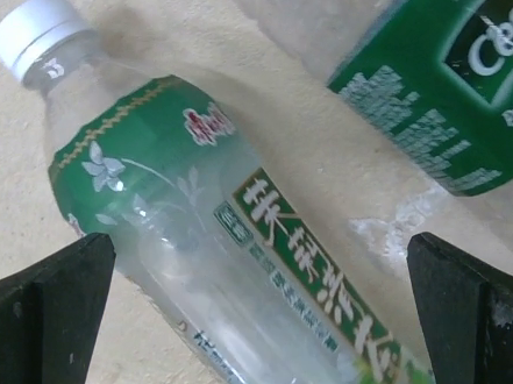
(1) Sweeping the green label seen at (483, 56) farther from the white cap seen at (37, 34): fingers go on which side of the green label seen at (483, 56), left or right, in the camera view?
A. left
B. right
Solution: A. left
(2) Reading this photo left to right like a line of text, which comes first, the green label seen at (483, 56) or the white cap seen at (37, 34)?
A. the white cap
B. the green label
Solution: A. the white cap
